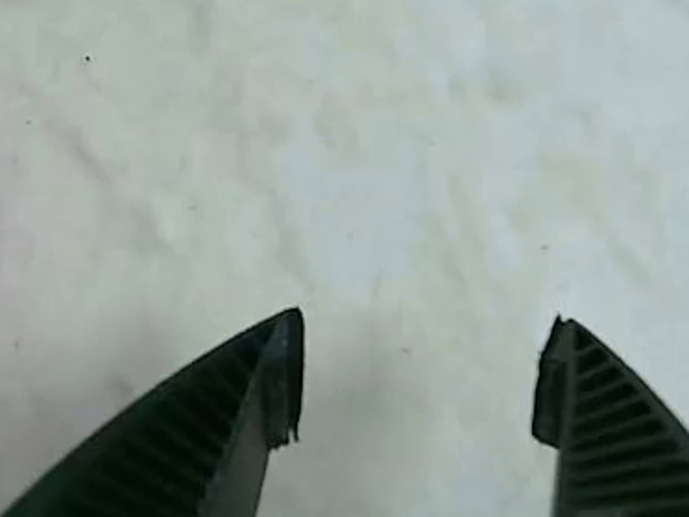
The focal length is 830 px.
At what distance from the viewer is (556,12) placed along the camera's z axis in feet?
0.766

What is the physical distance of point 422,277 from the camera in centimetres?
20.8

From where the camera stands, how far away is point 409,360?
0.660 feet

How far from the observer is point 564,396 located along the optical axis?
0.388 feet

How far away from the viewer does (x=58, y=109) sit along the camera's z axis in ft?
0.735

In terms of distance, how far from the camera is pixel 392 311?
0.673ft

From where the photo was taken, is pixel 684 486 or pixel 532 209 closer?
pixel 684 486

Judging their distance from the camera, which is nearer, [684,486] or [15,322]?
[684,486]

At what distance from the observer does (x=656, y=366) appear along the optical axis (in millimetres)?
201

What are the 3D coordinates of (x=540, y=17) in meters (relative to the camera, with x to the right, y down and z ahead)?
(0.055, -0.068, 0.233)

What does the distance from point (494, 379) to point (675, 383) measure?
0.043 metres

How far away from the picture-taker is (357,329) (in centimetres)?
20.3

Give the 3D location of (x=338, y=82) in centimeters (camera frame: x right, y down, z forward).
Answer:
(-0.2, -4.8, 22.6)

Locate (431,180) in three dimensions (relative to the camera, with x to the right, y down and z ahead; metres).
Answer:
(0.023, -0.021, 0.216)

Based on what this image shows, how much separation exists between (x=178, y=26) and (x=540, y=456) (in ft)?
0.490

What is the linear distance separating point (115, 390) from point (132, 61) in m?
0.091

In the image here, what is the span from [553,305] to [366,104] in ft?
0.238

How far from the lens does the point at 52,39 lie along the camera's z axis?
229 mm

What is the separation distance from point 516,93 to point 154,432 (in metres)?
0.154

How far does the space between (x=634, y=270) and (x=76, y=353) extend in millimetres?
139

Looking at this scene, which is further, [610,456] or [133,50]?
[133,50]
